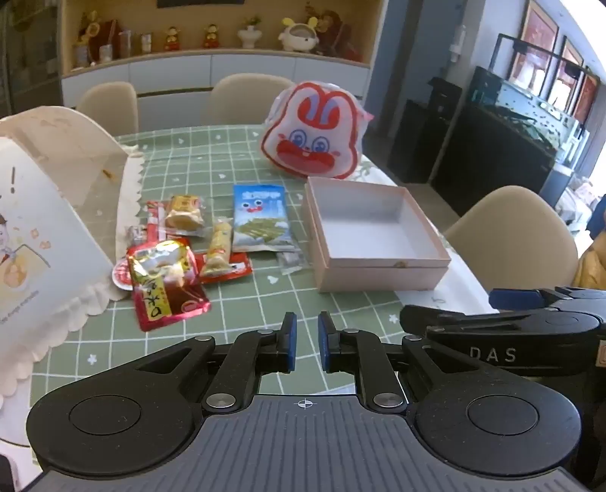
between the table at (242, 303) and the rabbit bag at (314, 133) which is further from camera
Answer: The rabbit bag
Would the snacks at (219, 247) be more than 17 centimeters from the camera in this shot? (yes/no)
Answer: Yes
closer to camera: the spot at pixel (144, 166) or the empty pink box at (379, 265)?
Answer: The empty pink box at (379, 265)
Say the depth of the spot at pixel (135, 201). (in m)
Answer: 0.470 meters
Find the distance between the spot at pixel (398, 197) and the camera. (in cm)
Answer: 53.3 centimeters
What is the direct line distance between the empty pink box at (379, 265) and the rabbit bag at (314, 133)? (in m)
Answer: 0.310 meters
